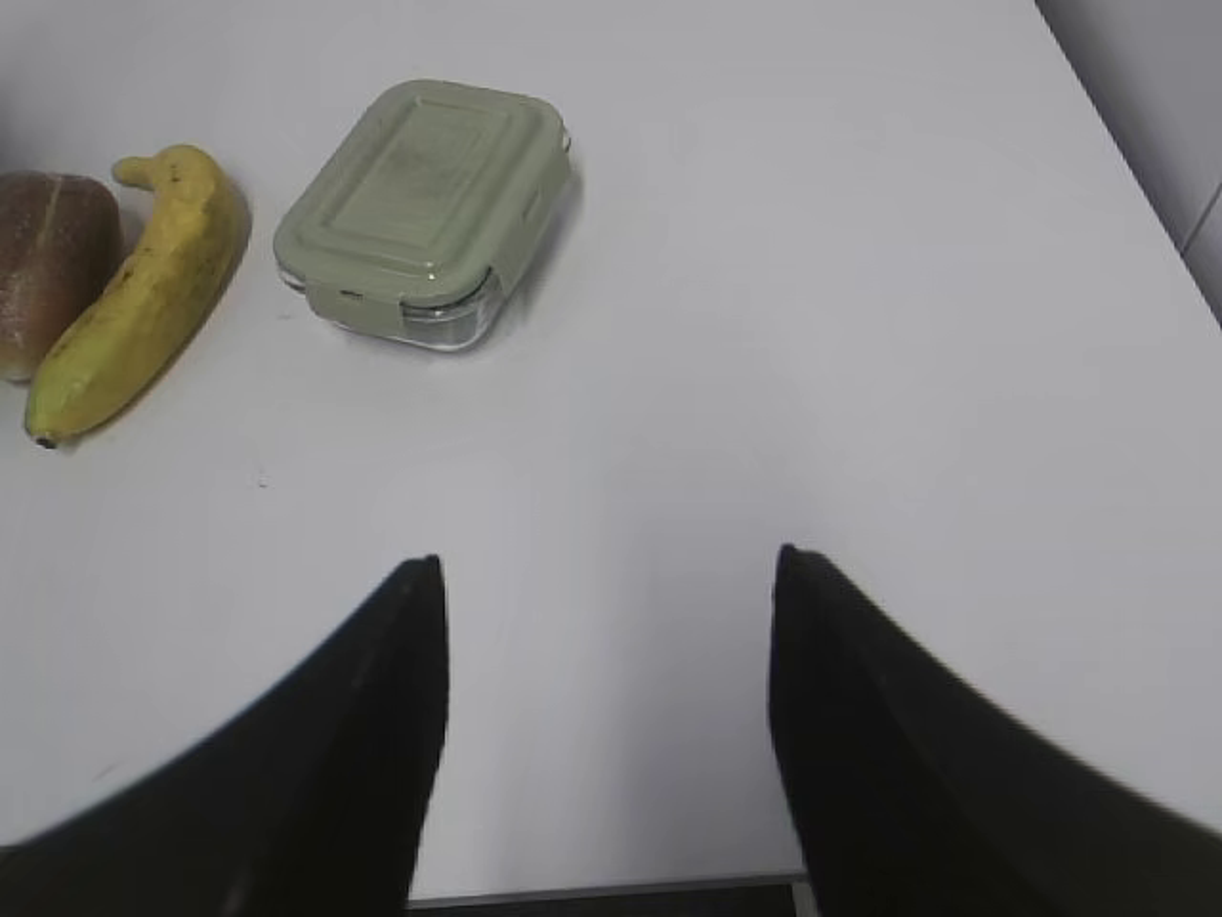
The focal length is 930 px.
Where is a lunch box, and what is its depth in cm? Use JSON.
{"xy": [424, 213], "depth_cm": 41.3}
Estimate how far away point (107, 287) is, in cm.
43.4
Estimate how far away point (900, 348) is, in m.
0.432
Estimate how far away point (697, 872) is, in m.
0.311
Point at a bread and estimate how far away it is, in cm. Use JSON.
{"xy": [42, 258], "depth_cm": 42.3}
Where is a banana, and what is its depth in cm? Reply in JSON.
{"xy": [140, 287], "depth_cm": 42.8}
